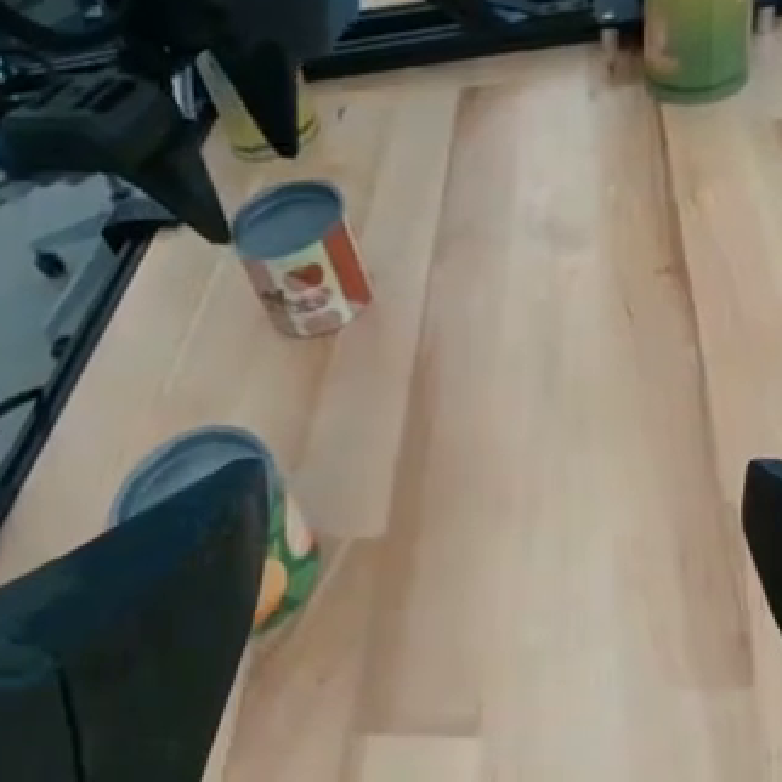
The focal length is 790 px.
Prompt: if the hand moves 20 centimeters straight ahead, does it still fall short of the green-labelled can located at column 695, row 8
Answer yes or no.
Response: Yes.

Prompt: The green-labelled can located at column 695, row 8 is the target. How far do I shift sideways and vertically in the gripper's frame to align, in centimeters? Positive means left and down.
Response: [-13.8, -8.3]

